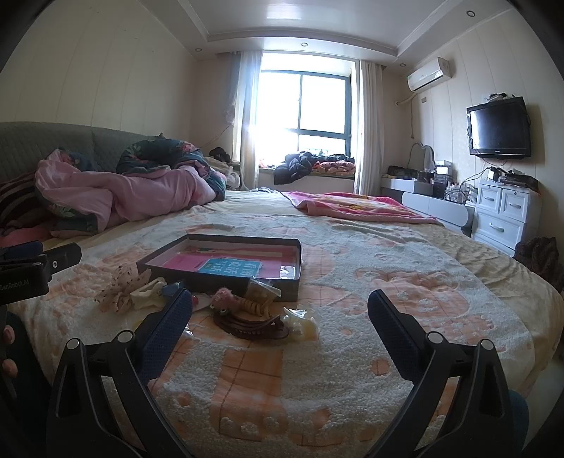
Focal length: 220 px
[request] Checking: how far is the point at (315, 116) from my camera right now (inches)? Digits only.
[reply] 131.1
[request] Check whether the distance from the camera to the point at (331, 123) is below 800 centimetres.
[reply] Yes
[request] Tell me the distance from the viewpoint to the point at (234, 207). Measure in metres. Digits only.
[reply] 1.168
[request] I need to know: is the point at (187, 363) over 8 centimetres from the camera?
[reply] Yes
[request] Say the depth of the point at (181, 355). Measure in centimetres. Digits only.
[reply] 19.6
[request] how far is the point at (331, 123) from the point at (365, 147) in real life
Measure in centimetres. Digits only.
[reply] 100.6
